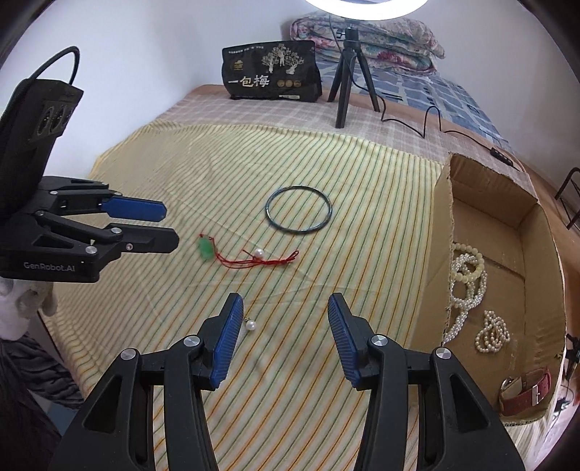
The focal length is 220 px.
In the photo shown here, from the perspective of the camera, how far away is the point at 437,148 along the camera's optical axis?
304 millimetres

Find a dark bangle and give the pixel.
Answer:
(298,209)

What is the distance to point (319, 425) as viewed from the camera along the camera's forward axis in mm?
120

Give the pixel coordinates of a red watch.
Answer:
[526, 393]

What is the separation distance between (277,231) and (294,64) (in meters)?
0.395

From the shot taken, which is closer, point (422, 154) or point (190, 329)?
point (190, 329)

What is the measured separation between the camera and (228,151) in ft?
1.026

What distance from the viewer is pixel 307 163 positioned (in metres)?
0.281

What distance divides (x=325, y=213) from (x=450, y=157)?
0.519ft

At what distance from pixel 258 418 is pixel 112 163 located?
50.8cm

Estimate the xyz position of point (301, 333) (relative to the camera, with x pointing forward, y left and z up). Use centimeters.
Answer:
(16.4, -1.2, -7.2)

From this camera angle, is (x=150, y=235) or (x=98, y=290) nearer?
(x=150, y=235)

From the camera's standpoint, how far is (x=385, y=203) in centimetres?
23.1

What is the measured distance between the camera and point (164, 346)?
16.1 centimetres

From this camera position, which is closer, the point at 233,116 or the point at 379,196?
the point at 379,196

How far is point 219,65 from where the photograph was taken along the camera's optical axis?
0.576 m

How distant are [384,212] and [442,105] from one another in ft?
2.144

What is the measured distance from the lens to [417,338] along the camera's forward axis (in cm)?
13.7

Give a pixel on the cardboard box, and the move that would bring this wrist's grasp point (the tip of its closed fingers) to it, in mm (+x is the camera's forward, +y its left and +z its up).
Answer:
(444, 217), offset (28, -137, 57)

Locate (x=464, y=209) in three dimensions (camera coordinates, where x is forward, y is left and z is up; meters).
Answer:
(0.210, -0.223, 0.039)
